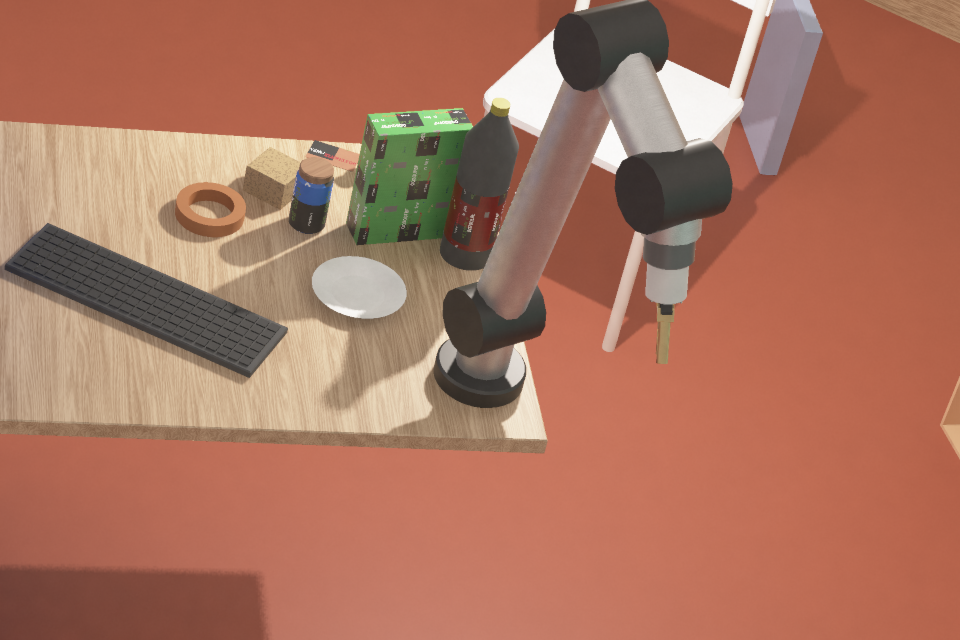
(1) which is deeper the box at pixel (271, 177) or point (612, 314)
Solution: Point (612, 314), by depth.
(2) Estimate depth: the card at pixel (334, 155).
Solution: About 4.57 m from the camera.
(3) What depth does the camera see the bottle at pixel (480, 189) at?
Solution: 4.29 m or so.
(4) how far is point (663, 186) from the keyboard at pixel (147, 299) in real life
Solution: Best guess: 0.98 m.
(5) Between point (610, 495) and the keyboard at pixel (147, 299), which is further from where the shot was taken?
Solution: Looks like point (610, 495).
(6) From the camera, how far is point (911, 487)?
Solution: I'd estimate 5.50 m.
